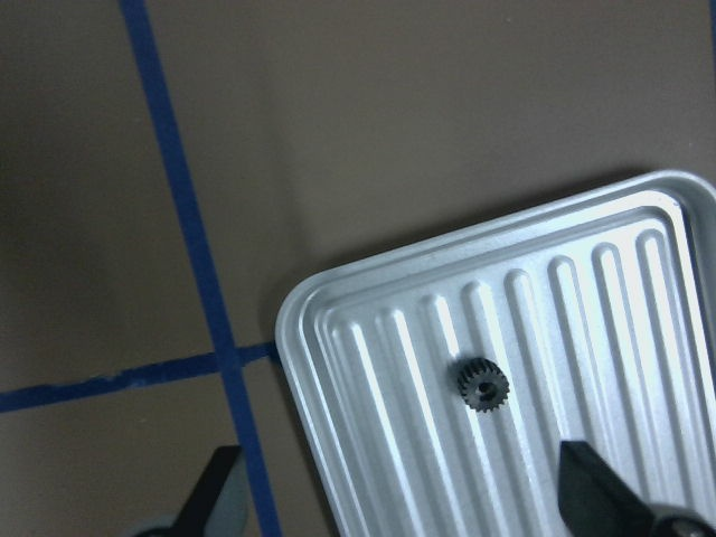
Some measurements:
[request] How much farther forward along the approach axis is the gear than the fingertips?
[reply] 70 mm
[request] Relative to my gripper, is the gear on the left or the right?
[reply] Right
